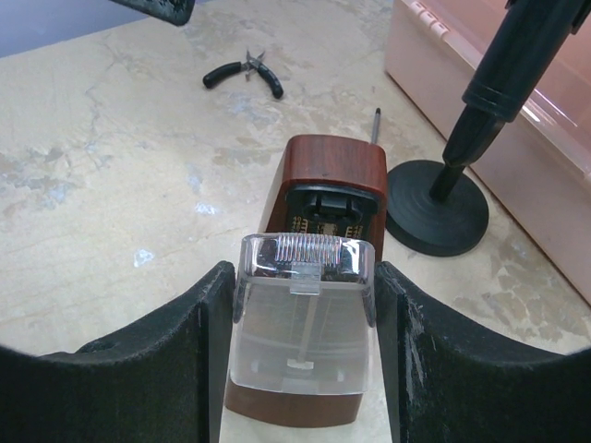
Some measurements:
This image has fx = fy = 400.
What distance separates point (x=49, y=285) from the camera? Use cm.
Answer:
Around 31.9 cm.
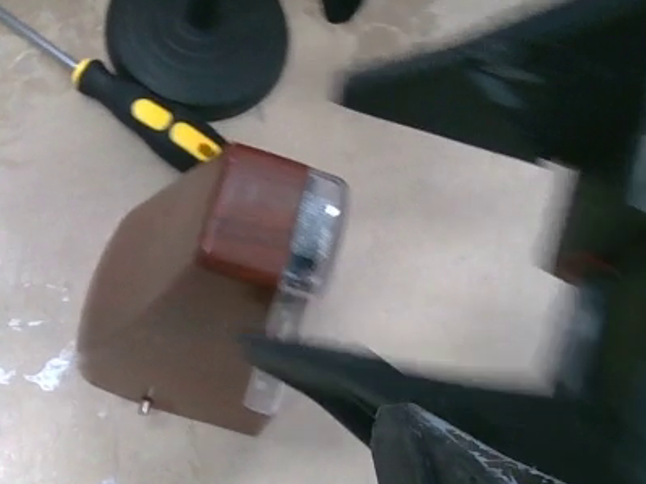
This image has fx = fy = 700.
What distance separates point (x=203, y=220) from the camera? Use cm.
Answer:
Around 18.8 cm.
